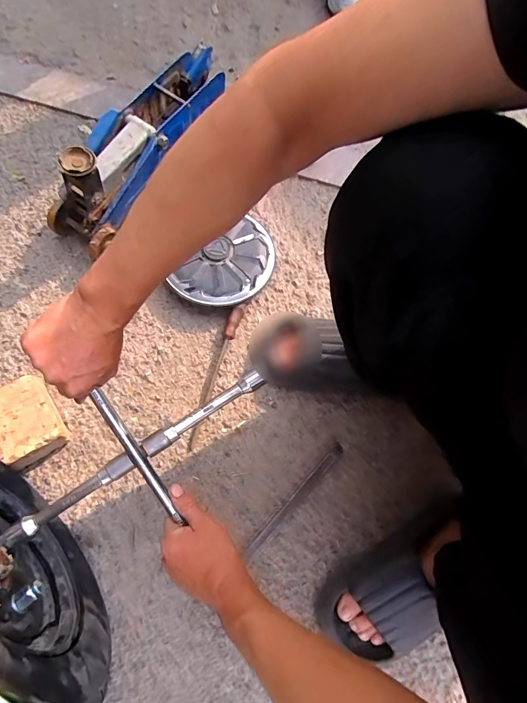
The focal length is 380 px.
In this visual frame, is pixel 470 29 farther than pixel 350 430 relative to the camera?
No

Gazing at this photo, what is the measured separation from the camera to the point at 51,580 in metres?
0.421

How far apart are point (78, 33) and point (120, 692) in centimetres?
123.6

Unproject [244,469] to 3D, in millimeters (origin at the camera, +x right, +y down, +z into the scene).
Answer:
(-34, 190, 595)

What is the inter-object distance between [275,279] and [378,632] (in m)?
0.563

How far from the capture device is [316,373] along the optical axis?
61.8 centimetres

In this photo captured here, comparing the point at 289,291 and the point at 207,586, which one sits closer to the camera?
the point at 207,586

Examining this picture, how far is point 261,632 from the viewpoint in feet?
1.012

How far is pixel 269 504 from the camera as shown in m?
0.580

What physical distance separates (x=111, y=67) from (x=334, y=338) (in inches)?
30.75

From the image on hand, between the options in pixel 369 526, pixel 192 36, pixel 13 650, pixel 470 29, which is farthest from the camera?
pixel 192 36

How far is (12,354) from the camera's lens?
1.955ft

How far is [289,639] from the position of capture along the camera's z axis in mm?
298

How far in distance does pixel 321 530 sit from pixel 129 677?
0.330m

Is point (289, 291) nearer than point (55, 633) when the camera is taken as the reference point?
No

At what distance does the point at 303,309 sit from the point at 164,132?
38.5cm

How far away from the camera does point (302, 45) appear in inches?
10.30

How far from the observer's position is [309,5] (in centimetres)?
95.4

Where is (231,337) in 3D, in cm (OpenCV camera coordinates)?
(-6.0, -1.9, 66.0)

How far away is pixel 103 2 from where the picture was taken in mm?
865

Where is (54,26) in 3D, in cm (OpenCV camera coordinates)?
(-46.1, -70.3, 81.7)

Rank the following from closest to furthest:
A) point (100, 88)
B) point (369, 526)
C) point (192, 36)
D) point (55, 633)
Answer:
point (55, 633)
point (369, 526)
point (100, 88)
point (192, 36)

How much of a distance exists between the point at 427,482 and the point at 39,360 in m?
0.575
